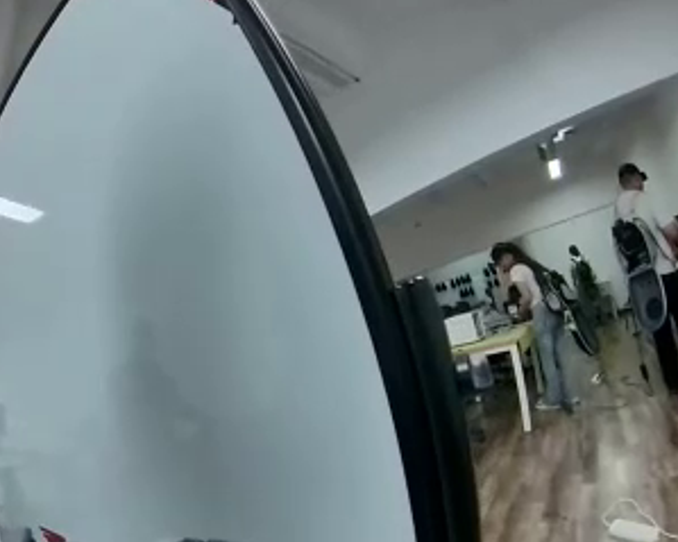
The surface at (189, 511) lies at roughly 24.1 centimetres from the camera.
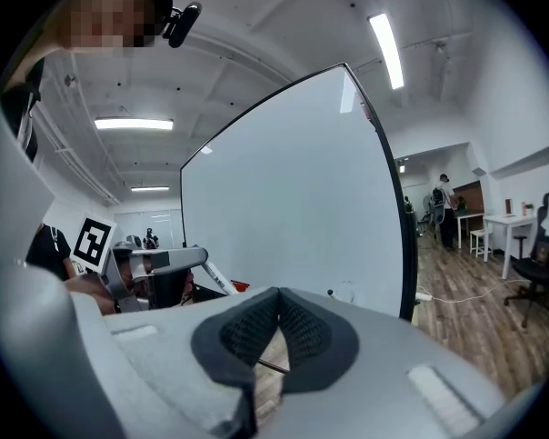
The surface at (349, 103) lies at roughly 32.3 centimetres from the camera.
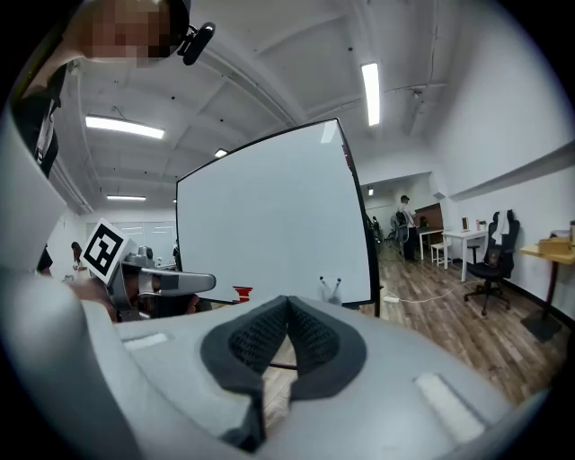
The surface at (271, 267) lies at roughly 64.4 centimetres from the camera.
